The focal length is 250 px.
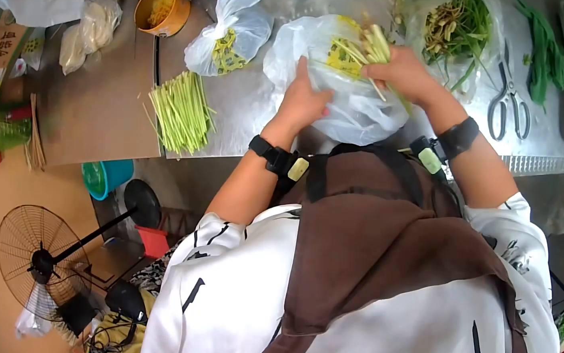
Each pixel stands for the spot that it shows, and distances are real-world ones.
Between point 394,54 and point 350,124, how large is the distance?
0.498 ft

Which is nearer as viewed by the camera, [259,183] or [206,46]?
[259,183]

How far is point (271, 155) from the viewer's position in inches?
13.63

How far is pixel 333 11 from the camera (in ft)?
1.258

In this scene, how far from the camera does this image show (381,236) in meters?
0.177

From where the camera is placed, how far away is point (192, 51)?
401 mm

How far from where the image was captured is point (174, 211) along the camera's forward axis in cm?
166.4

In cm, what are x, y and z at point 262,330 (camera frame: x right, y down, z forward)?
(-1.7, 10.6, 14.6)

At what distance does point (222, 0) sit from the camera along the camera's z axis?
1.028 ft

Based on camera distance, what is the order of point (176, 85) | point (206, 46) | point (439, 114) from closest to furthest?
point (439, 114)
point (206, 46)
point (176, 85)

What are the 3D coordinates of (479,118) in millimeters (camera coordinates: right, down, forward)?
(386, -115, 362)

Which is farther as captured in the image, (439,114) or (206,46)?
(206,46)

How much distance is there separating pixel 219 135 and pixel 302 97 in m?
0.239

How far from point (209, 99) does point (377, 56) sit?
0.354 metres

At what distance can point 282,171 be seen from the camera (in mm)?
373

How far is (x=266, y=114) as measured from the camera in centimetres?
47.9

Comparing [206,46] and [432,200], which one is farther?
[206,46]

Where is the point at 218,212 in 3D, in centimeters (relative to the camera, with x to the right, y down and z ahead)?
(-9.0, 5.1, 34.1)

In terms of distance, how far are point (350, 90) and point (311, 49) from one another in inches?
4.25

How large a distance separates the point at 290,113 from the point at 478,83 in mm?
375

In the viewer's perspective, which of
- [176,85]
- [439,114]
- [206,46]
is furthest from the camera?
[176,85]

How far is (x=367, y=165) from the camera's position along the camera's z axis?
353 millimetres

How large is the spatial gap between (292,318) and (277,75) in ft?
1.219
